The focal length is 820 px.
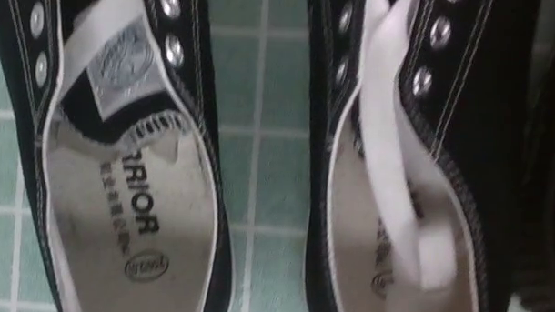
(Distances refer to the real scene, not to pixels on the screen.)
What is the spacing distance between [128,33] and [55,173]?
5.6 cm

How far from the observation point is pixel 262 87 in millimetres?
344

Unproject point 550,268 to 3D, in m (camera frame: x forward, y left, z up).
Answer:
(0.311, -0.097, -0.041)

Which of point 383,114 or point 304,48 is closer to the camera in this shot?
point 383,114

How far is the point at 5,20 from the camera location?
0.911 feet

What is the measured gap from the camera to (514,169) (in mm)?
295

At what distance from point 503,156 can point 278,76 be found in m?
0.10

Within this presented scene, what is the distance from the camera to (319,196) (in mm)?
271

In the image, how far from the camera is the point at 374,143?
26.8cm

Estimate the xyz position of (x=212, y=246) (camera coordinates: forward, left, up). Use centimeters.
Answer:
(27.1, 2.1, -3.0)

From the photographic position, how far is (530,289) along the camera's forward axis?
320 millimetres

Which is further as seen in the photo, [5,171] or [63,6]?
[5,171]

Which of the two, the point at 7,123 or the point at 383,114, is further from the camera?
the point at 7,123

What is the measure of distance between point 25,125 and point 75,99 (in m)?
0.02

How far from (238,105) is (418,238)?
99 mm

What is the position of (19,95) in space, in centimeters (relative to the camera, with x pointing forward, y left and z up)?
(27.4, 8.8, 2.1)

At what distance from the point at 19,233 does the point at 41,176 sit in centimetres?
8.5

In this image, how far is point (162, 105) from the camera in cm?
25.4

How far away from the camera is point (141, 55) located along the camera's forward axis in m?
0.25

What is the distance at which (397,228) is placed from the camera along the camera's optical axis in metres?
0.28

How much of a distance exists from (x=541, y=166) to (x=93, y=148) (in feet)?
0.53
